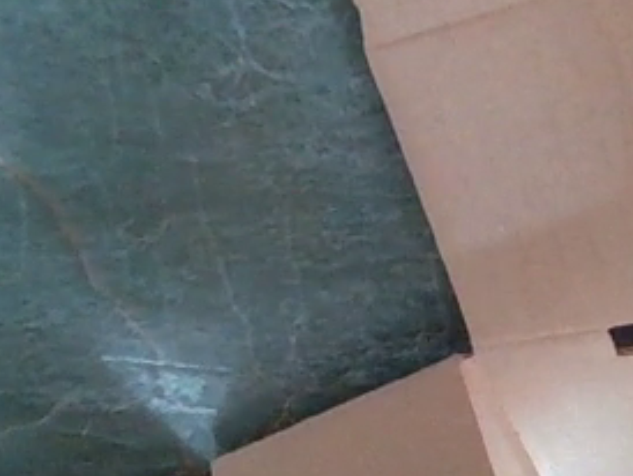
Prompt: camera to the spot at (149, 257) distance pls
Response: Estimated at 11.6 centimetres.

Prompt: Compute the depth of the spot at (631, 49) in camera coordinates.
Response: The depth is 10.3 centimetres.

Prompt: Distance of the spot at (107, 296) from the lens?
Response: It's roughly 11.8 centimetres from the lens.

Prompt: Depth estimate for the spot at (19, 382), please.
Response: Close to 12.2 centimetres.

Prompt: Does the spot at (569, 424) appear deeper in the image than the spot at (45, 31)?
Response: yes

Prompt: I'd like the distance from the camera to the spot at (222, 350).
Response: Its depth is about 12.3 centimetres.

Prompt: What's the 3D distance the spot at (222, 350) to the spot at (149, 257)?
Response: It's about 1.6 centimetres.

